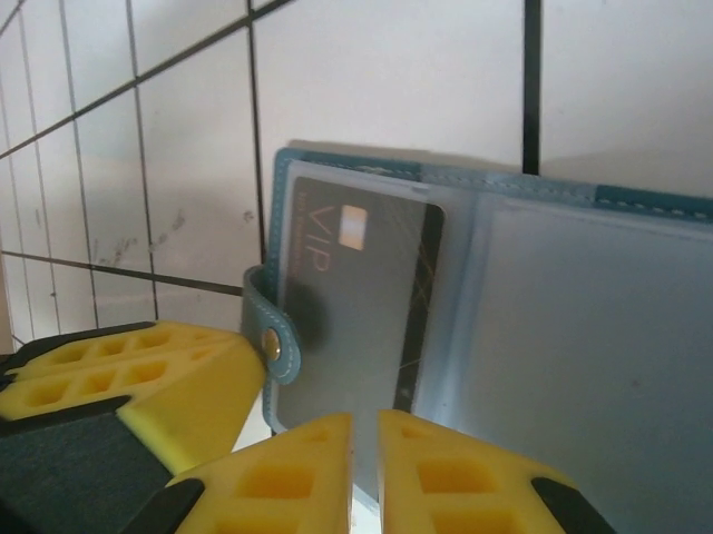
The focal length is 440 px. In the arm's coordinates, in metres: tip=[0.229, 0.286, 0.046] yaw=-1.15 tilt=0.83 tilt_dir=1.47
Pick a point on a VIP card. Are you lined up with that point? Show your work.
VIP card: at (357, 322)
Going straight down, the gripper lands at: (423, 404)
Offset right in the image ~ -0.022 m
Offset up in the image ~ 0.017 m
Image right, in the arm's axes = (cos(yaw), sin(yaw)) = (cos(-1.15), sin(-1.15)) = (0.408, -0.913)
Image up, in the arm's axes = (-sin(yaw), cos(yaw)) = (0.913, 0.408)
Move = offset right * image right + offset up * image up = -0.022 * (0.408, -0.913) + 0.017 * (0.913, 0.408) = (0.007, 0.027) m
Goal = tip + move = (0.229, 0.286) + (0.007, 0.027) = (0.236, 0.313) m
Length of the move = sqrt(0.007**2 + 0.027**2) = 0.028 m
Lined up (within 0.02 m)? 0.028 >= 0.02, so no
